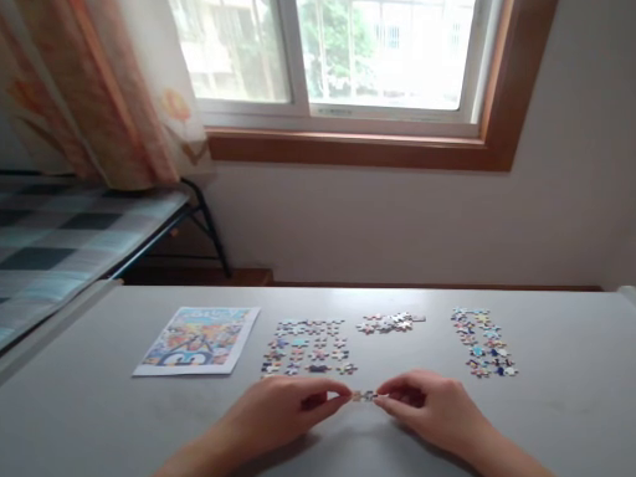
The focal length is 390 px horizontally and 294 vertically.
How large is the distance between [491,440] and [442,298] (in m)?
0.322

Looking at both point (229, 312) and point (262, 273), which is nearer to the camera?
point (229, 312)

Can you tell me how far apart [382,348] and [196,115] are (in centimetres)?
104.9

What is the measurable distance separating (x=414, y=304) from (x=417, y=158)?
2.827 ft

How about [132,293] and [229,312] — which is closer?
[229,312]

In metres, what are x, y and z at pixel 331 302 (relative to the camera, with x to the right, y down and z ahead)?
(0.019, 0.122, 0.577)

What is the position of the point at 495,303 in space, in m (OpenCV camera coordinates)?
(0.260, 0.121, 0.535)

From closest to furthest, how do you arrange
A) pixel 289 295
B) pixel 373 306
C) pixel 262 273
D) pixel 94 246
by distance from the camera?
pixel 373 306 < pixel 289 295 < pixel 94 246 < pixel 262 273

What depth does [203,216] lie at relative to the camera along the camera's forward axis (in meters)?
1.354

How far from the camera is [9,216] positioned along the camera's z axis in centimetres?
114.9

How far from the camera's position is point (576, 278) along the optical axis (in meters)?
1.317

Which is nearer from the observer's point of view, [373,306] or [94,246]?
[373,306]

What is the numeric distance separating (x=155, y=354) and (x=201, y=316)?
89mm

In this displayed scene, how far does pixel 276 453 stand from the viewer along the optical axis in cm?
32.6

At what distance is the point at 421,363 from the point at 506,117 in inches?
40.38

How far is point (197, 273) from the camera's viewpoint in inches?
55.93

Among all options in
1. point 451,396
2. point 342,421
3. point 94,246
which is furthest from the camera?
point 94,246

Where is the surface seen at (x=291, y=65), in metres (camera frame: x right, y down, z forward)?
(-0.046, -0.578, 1.242)

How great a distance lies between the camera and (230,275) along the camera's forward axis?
1522mm

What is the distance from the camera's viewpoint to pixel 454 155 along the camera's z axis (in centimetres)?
123.8

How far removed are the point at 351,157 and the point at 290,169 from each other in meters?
0.193

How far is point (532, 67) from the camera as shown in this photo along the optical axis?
3.467ft

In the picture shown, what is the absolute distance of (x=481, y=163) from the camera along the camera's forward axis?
4.036ft
